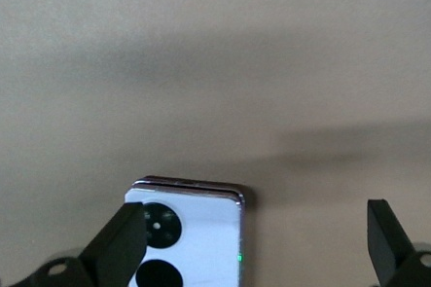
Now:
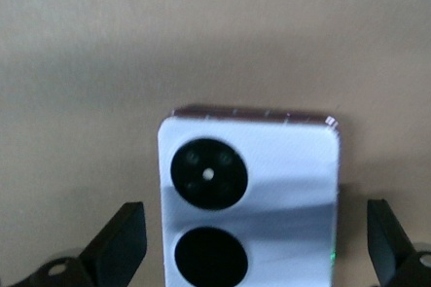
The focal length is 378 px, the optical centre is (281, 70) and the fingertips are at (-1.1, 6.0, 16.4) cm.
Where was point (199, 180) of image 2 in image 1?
[151, 229]
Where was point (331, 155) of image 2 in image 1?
[234, 217]
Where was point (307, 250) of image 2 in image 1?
[219, 278]
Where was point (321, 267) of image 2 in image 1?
out of view
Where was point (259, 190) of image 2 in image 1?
[189, 237]
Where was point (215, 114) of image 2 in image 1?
[162, 185]
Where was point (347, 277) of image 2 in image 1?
out of view
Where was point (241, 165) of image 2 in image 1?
[178, 221]
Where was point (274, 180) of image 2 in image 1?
[199, 231]
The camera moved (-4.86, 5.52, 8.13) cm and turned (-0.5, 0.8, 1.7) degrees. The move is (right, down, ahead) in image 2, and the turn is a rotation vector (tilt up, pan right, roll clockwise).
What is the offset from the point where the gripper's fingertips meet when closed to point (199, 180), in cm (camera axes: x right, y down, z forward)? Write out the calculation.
Same point in image 1: (151, 229)
Lens distortion: small
Corrected for the turn = (151, 229) rotated by (0.5, -0.8, -1.7) degrees = (150, 230)
Disparity in y = 230 - 180 = 50 px
Pixels from centre = 230 - 70 = 160 px
Depth = (focal length × move down - pixels from centre × move ahead) / disparity = (378 × 5.52 - 160 × 8.13) / 50 = (2086.56 - 1300.8) / 50 = 785.76 / 50 = 15.7 cm
Right of the camera = (x - centre x) × depth / focal length = (199 - 281) × 15.7 / 378 = -3.4 cm
Down from the camera = (y - centre y) × depth / focal length = (180 - 70) × 15.7 / 378 = 4.6 cm
From the fingertips = (right, down, depth) - fingertips = (-3.4, 4.6, 15.7) - (-1.1, 6.0, 16.4) = (-2.3, -1.4, -0.7) cm
Is that point where the fingertips would close? maybe
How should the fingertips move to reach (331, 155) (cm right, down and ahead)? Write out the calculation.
Same point in image 1: (234, 217)
Lens distortion: small
Corrected for the turn = (234, 217) rotated by (0.5, -0.8, -1.7) degrees = (233, 215)
Disparity in x = 233 - 331 = -98 px
Pixels from centre = 233 - 281 = -48 px
Depth = (focal length × move right - pixels from centre × move ahead) / disparity = (378 × (-4.86) - (-48) × 8.13) / (-98) = (-1837.08 - (-390.24)) / (-98) = -1446.84 / (-98) = 14.8 cm
Right of the camera = (x - centre x) × depth / focal length = (331 - 281) × 14.8 / 378 = 2.0 cm
Down from the camera = (y - centre y) × depth / focal length = (155 - 70) × 14.8 / 378 = 3.3 cm
From the fingertips = (right, down, depth) - fingertips = (2.0, 3.3, 14.8) - (-1.1, 6.0, 16.4) = (3.1, -2.7, -1.6) cm
Is that point where the fingertips would close? no
